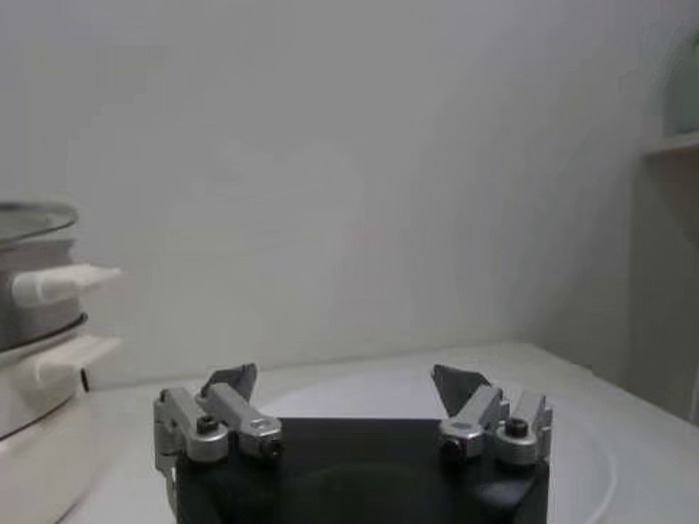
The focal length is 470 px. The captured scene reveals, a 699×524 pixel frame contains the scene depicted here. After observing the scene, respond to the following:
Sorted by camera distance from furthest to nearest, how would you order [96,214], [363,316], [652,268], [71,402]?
[652,268] → [363,316] → [96,214] → [71,402]

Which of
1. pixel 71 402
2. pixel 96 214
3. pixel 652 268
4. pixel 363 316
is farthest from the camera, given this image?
pixel 652 268

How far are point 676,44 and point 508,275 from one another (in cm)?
50.8

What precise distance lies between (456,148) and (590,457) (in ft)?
1.686

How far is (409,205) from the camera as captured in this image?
0.770m

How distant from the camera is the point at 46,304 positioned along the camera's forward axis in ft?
1.175

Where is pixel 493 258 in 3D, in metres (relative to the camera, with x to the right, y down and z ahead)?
(0.245, -0.006, 0.822)

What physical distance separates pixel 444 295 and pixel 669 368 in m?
0.503

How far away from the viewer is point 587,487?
0.364m

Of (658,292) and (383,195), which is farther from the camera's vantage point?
(658,292)

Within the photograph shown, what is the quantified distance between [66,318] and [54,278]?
0.049 m

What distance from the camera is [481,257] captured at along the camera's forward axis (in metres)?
0.816

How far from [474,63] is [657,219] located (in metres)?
0.456

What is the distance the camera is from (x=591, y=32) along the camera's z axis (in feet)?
2.689

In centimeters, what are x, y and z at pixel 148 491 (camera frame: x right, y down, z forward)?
(-17.7, 20.2, 40.1)

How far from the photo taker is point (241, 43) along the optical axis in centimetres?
67.6

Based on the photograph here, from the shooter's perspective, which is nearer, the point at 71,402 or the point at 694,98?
the point at 71,402

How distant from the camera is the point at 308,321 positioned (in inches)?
29.61

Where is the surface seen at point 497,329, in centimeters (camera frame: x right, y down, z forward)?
(25.8, 11.9, 84.1)

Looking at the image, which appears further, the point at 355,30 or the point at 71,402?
the point at 355,30

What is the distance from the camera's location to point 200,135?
0.677m

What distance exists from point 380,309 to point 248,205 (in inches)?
10.69

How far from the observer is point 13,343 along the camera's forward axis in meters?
0.333
